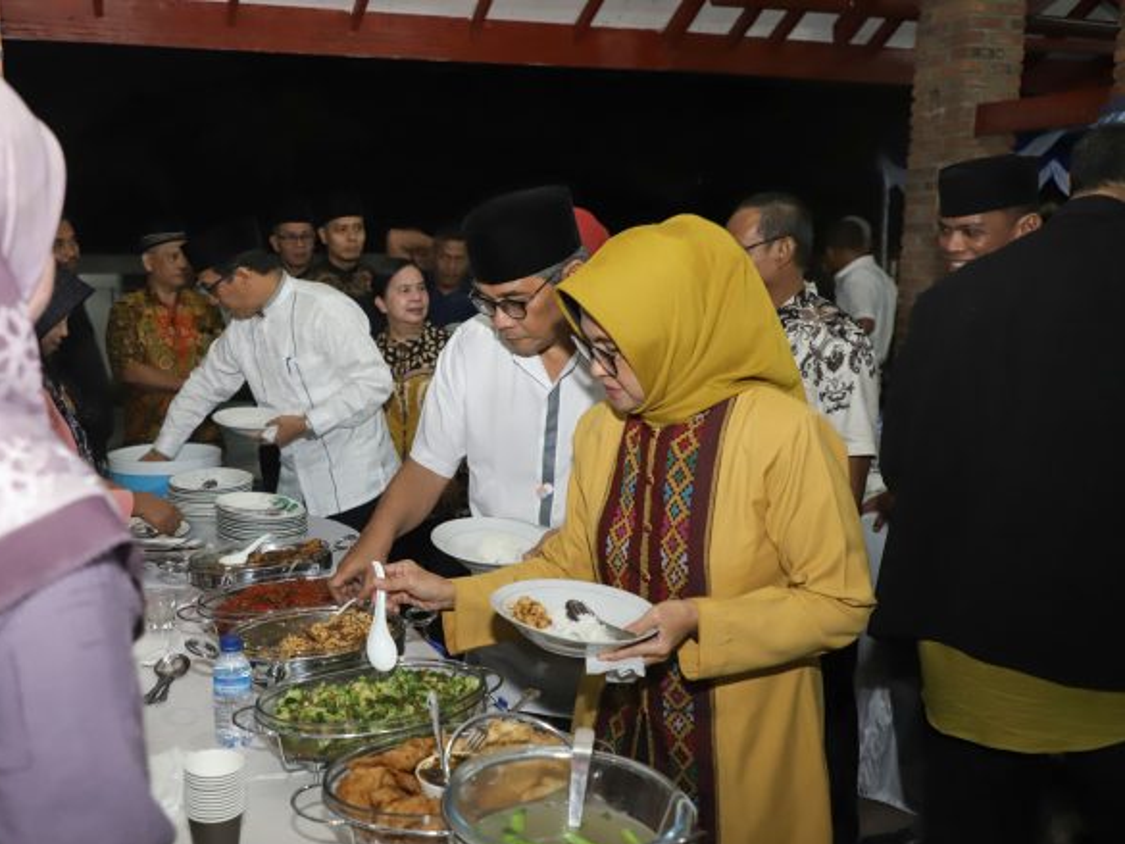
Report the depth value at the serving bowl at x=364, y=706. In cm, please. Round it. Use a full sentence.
The serving bowl at x=364, y=706 appears at a camera distance of 202 centimeters.
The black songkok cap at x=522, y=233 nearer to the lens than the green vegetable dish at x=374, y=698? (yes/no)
no
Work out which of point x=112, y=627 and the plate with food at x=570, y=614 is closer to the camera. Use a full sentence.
Of point x=112, y=627 and the plate with food at x=570, y=614, the one in front from the camera's view is point x=112, y=627.
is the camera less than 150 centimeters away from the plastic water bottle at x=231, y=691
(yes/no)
no
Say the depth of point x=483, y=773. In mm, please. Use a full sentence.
In camera coordinates, point x=483, y=773 has a depth of 1625 millimeters.
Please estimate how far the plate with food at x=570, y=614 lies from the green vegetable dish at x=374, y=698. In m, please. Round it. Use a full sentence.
The straight-line distance between the plate with food at x=570, y=614 and the green vegetable dish at x=374, y=698 is 0.31 meters.
